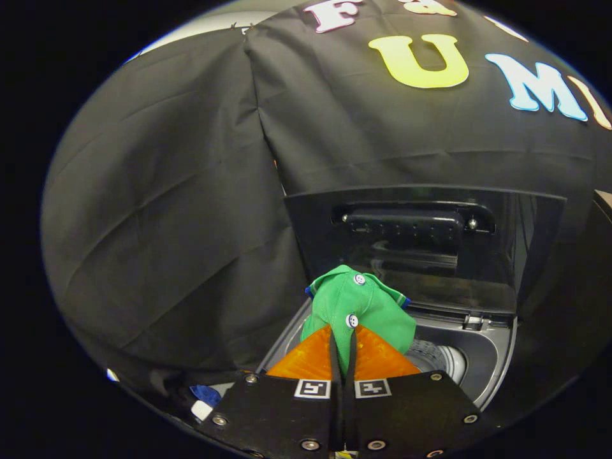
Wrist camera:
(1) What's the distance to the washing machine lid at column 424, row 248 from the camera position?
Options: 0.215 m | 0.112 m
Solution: 0.215 m
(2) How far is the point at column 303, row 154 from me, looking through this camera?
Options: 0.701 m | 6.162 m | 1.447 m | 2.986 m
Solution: 0.701 m
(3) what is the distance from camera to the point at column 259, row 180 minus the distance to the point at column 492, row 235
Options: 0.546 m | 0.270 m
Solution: 0.546 m
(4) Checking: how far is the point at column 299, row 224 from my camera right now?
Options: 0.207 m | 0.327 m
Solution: 0.327 m
